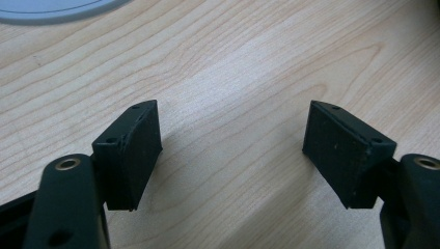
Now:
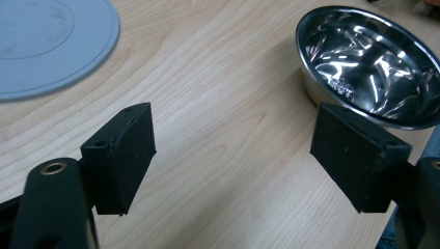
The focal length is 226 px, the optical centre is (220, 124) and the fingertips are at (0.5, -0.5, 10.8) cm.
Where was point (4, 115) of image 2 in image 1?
[39, 39]
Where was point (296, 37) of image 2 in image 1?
out of view
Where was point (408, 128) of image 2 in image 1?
out of view
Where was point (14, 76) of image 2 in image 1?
out of view
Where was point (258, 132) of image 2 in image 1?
[374, 69]
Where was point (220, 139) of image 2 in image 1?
[317, 76]
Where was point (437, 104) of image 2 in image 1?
out of view
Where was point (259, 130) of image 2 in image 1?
[376, 67]
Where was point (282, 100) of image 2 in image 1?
[407, 28]
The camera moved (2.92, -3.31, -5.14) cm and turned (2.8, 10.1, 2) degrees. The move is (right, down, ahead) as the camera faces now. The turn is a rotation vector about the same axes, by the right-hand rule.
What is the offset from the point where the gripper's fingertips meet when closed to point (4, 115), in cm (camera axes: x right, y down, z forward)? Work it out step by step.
In image 1: (39, 39)
Lens distortion: small
Corrected for the turn = (39, 39) rotated by (-2.8, -10.1, -2) degrees = (-37, 45)
Shift in y = 45 - 115 = -70 px
Pixels from centre = 45 - 124 = -79 px
Depth = (focal length * move down - pixels from centre * move ahead) / shift = (226 * (-3.31) - (-79) * (-5.14)) / (-70) = (-748.06 - 406.06) / (-70) = -1154.12 / (-70) = 16.5 cm
Right of the camera = (x - centre x) * depth / focal length = (4 - 220) * 16.5 / 226 = -15.8 cm
Down from the camera = (y - centre y) * depth / focal length = (115 - 124) * 16.5 / 226 = -0.7 cm
Offset = (right, down, depth) - fingertips = (-15.8, -0.7, 16.5) - (0.5, -0.5, 10.8) = (-16.3, -0.2, 5.7) cm
Between the fingers? no
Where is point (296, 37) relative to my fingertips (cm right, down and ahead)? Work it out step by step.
In image 1: out of view, so can't triangulate
Depth by eye: about 18.6 cm
Right of the camera = (x - centre x) * depth / focal length = (296 - 220) * 18.6 / 226 = 6.3 cm
Down from the camera = (y - centre y) * depth / focal length = (37 - 124) * 18.6 / 226 = -7.2 cm
Offset = (right, down, depth) - fingertips = (6.3, -7.2, 18.6) - (0.5, -0.5, 10.8) = (5.8, -6.7, 7.8) cm
Between the fingers? no
